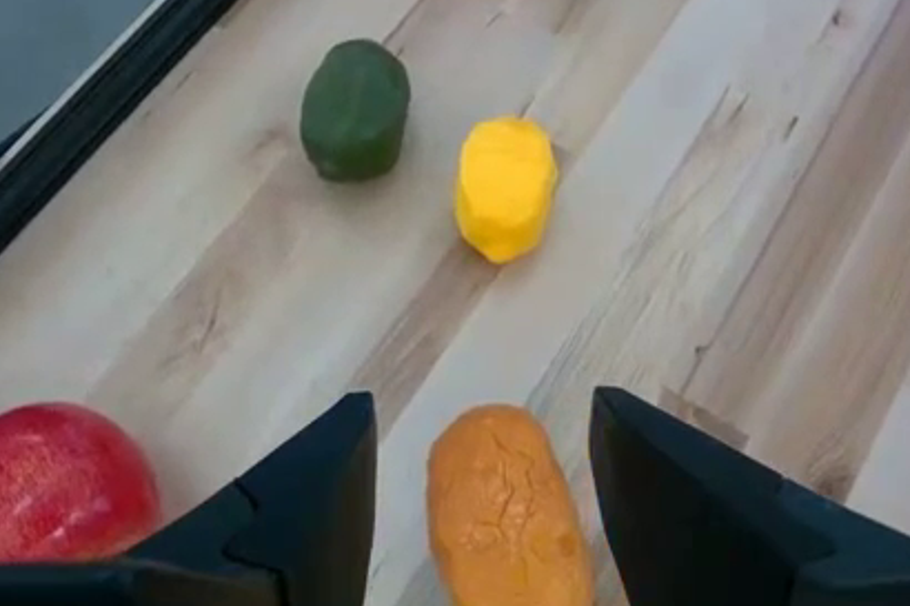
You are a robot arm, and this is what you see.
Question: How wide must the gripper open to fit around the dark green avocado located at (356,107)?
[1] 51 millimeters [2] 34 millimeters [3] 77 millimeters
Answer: [1]

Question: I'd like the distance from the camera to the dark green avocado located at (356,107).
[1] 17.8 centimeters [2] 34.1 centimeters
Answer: [2]

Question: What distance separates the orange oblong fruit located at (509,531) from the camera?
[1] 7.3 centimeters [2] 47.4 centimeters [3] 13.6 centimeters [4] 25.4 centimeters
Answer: [4]

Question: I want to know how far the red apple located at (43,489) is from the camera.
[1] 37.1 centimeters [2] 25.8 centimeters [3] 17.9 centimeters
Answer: [2]

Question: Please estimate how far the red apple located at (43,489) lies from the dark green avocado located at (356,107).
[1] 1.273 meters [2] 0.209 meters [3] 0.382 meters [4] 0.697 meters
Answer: [2]

